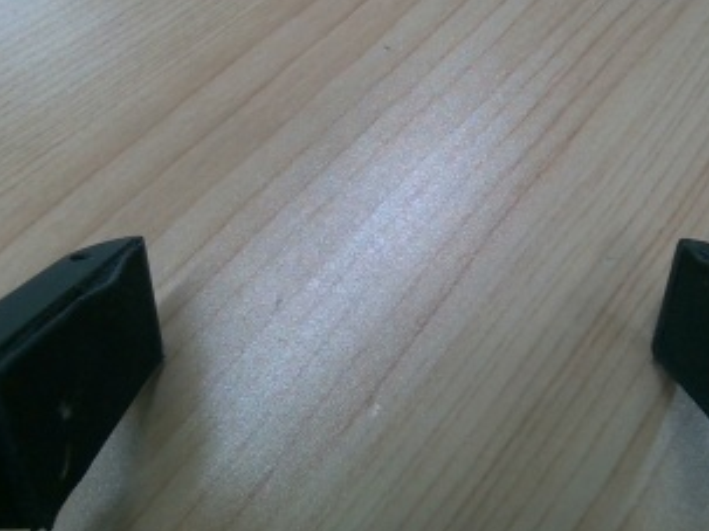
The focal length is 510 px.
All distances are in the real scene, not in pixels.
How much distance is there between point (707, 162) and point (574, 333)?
0.054 metres

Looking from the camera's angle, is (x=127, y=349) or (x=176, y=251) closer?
(x=127, y=349)

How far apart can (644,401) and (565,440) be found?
0.057ft

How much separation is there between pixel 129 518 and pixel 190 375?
25 mm

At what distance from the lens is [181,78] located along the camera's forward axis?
0.123 metres

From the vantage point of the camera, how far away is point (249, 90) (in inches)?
4.78

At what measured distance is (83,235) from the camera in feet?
0.354

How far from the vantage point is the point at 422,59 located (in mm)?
124

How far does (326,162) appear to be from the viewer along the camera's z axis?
11.4 centimetres

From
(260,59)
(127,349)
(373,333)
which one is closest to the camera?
(127,349)

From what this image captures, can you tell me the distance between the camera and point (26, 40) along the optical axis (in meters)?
0.128

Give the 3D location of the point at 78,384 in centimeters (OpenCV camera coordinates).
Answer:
(-3.6, 1.6, 6.7)

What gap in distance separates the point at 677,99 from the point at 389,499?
11.2cm

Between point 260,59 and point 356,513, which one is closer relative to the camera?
point 356,513

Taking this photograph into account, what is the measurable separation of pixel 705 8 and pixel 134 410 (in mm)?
167

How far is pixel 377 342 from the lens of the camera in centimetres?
9.8

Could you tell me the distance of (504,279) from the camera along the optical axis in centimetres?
10.2

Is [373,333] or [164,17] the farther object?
[164,17]

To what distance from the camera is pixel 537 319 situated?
0.099 meters

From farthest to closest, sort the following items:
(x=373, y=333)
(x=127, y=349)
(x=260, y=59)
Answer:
1. (x=260, y=59)
2. (x=373, y=333)
3. (x=127, y=349)

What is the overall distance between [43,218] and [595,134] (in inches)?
4.86

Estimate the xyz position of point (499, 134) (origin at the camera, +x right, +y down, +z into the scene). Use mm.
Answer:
(33, -30, 115)

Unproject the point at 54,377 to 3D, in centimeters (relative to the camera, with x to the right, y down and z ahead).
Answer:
(-3.7, 1.4, 6.3)
